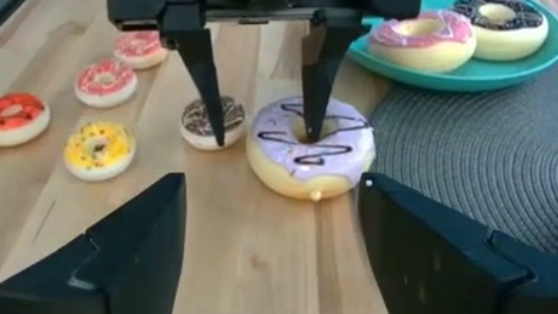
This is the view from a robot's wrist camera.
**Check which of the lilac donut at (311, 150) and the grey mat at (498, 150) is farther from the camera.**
the grey mat

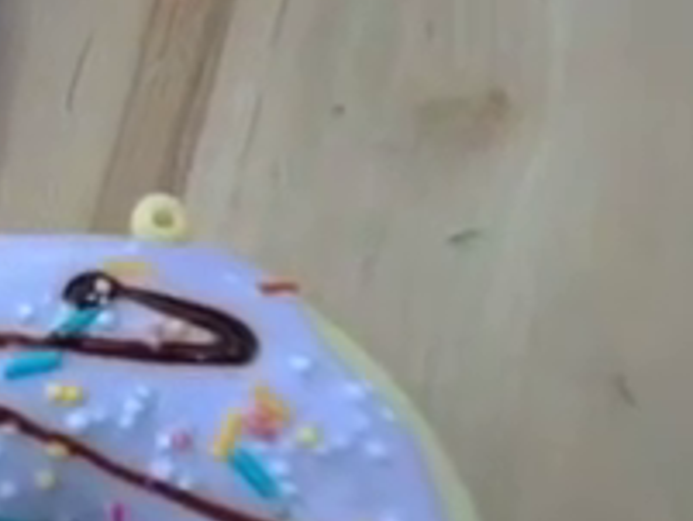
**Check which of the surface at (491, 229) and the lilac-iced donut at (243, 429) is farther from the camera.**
the surface at (491, 229)

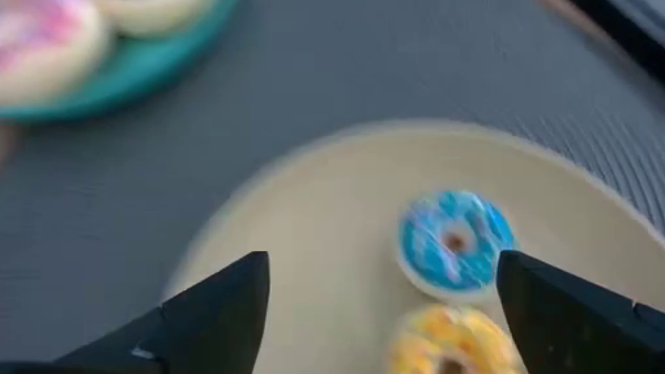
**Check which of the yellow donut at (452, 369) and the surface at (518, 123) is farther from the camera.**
the surface at (518, 123)

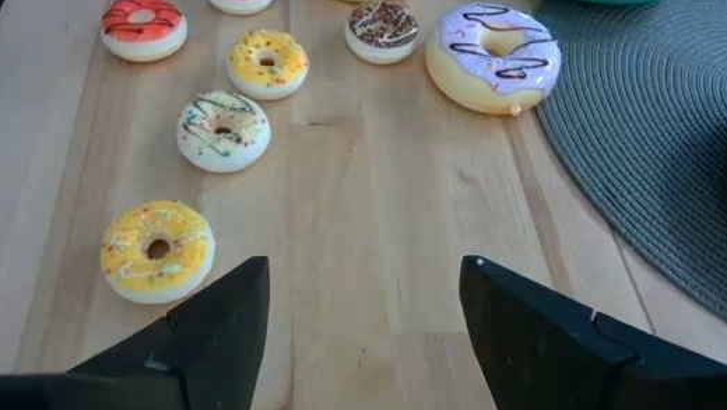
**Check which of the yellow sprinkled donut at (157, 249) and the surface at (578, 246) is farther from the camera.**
the surface at (578, 246)

